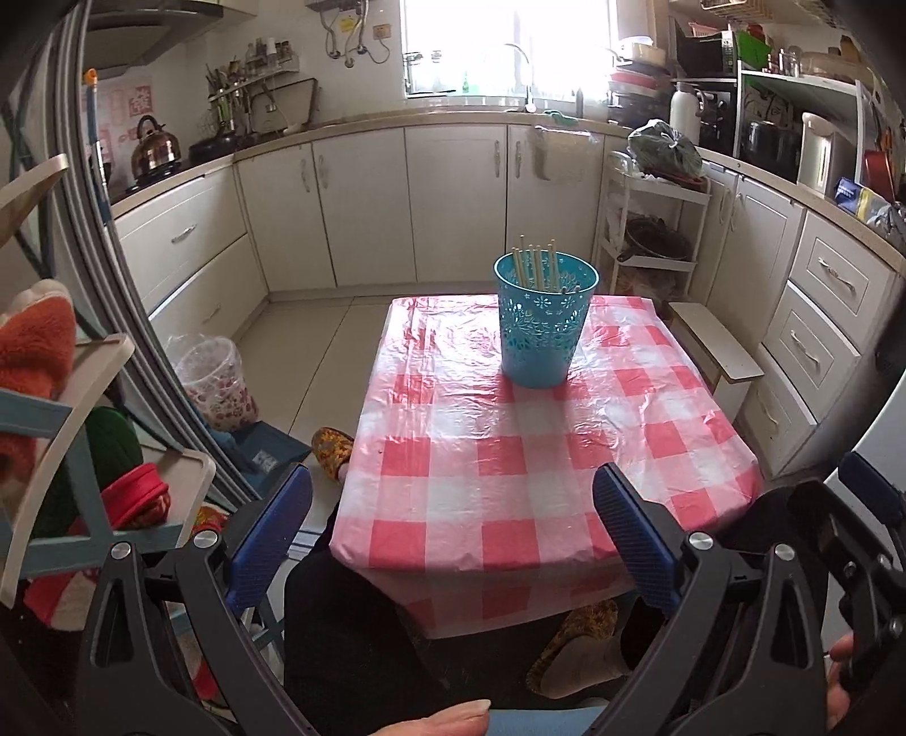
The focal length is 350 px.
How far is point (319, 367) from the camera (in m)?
1.192
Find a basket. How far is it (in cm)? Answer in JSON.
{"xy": [539, 323], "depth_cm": 40.0}
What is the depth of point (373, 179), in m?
1.162
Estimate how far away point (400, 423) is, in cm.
43.3
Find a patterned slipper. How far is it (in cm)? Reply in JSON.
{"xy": [332, 445], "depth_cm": 84.5}
